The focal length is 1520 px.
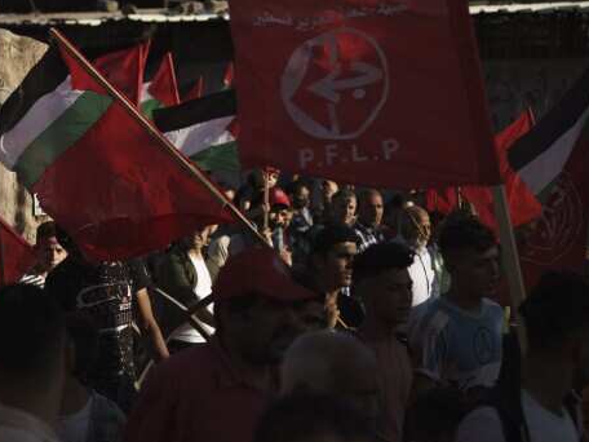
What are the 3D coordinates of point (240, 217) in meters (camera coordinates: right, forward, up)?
(-0.24, 6.69, 0.01)

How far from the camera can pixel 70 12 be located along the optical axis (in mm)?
30215

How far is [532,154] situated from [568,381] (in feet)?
12.3

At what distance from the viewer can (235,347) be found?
4.65 m

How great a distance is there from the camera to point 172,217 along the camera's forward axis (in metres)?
7.54

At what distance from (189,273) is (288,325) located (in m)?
4.75

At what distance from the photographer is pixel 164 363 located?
446 centimetres

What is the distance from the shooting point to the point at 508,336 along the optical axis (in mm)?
4787

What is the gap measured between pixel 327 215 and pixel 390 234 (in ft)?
6.91

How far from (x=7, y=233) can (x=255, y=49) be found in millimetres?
4278

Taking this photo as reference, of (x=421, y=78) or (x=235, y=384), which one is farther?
(x=421, y=78)

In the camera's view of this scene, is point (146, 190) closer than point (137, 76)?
Yes

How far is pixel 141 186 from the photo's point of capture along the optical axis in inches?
302

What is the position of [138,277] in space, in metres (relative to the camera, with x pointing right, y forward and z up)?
(-0.85, 8.32, -0.31)

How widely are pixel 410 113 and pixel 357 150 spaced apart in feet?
0.80

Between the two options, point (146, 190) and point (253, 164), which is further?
point (146, 190)

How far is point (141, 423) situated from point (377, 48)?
1858 mm

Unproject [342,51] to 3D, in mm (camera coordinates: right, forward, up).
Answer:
(177, 5687, 630)

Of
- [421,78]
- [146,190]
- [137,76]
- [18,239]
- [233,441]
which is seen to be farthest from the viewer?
[137,76]

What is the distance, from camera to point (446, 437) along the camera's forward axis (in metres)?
4.84

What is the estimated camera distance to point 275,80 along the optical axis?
5760 millimetres

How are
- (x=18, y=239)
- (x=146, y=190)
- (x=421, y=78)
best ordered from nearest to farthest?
1. (x=421, y=78)
2. (x=146, y=190)
3. (x=18, y=239)

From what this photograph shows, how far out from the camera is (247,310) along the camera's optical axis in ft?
15.4
